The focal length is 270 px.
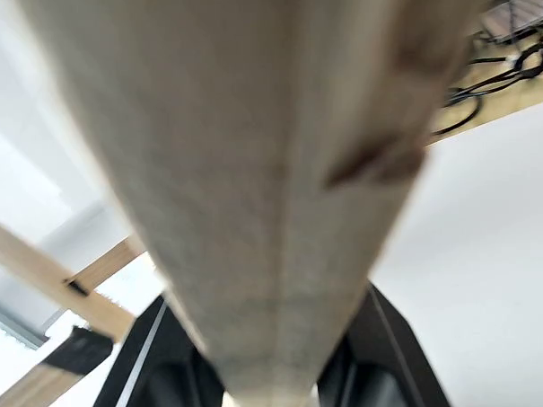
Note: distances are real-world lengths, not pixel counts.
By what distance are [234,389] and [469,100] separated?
1.733 ft

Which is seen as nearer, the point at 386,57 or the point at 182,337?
the point at 386,57

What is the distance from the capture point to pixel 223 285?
0.050 metres

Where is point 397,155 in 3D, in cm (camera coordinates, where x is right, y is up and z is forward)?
(1.8, 0.7, 4.0)

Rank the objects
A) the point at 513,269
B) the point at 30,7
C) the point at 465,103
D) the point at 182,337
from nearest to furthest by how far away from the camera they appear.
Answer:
the point at 30,7, the point at 182,337, the point at 513,269, the point at 465,103

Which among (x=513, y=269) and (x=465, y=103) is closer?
(x=513, y=269)

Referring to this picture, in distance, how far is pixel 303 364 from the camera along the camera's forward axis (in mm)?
61

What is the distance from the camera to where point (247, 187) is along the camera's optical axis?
4.1cm

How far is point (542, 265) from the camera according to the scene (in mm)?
172

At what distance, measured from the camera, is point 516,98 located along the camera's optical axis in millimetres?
368

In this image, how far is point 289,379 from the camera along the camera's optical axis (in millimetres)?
65

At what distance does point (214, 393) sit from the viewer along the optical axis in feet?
0.209

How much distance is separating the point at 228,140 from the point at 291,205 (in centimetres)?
1.3

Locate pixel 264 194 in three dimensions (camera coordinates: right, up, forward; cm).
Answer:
(-0.1, 0.1, 4.1)

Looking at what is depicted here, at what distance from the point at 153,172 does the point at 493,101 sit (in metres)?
0.502

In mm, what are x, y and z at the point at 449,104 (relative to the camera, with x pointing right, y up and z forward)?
(294, 162, 464)

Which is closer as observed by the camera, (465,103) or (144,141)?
(144,141)

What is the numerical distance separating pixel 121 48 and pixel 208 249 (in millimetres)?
30

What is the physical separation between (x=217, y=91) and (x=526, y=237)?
0.250 meters

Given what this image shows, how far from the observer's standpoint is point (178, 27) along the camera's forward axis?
33 millimetres

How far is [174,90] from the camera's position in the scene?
1.37 inches

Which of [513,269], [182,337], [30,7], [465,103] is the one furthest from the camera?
[465,103]
